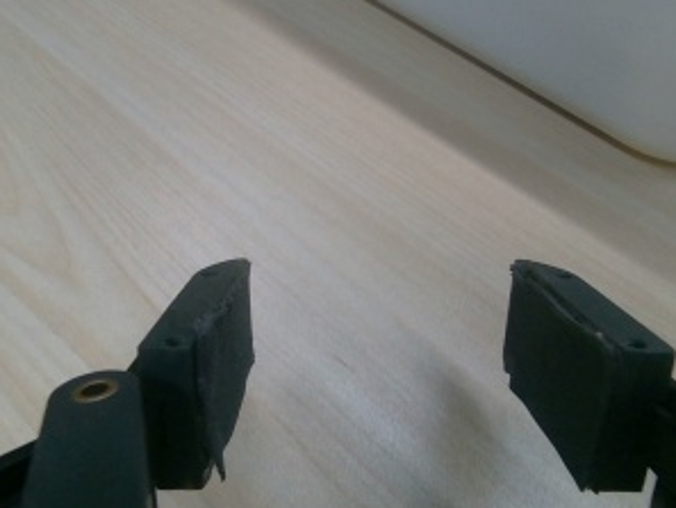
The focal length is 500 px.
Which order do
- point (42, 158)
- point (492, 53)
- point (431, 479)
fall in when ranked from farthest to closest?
point (492, 53)
point (42, 158)
point (431, 479)

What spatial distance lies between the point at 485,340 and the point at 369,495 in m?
0.048

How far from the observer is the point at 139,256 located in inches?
5.37

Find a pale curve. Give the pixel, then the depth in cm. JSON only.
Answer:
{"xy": [590, 64], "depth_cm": 15.4}

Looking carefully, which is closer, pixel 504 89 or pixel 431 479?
pixel 431 479

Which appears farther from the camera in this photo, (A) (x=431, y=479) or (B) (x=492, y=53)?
(B) (x=492, y=53)

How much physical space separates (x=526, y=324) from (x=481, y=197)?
71 millimetres

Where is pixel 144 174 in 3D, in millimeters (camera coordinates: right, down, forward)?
(-60, -25, 153)

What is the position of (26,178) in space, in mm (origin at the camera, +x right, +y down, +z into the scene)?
(-96, -23, 150)

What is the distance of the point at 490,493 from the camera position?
0.346ft

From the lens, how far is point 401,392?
0.386 feet

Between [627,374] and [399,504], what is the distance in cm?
5.8

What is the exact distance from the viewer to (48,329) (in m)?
0.123

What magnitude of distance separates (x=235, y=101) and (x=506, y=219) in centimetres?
10.0

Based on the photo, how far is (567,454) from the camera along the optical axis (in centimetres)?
7.8

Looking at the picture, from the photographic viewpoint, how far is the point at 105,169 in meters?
0.154

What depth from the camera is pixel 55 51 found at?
7.34 inches

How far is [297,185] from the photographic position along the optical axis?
0.502 ft
